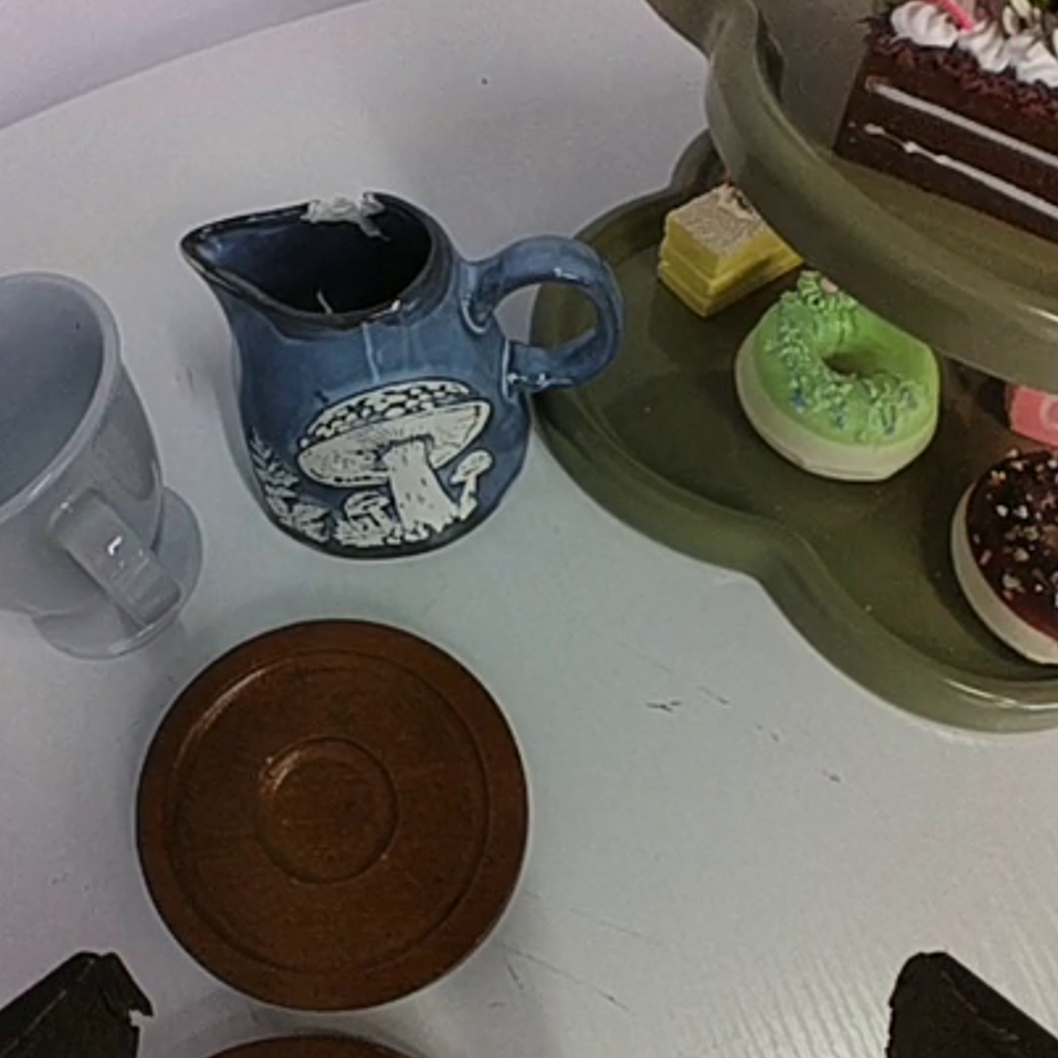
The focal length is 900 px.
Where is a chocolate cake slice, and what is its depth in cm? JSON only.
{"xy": [1004, 111], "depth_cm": 14.6}
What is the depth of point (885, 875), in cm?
22.4
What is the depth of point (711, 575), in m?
0.27
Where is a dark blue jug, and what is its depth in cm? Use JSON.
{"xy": [372, 388], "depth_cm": 22.5}
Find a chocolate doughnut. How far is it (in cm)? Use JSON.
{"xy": [1054, 551], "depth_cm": 23.0}
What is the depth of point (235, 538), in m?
0.28
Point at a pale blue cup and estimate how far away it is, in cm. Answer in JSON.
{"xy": [3, 453], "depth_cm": 23.3}
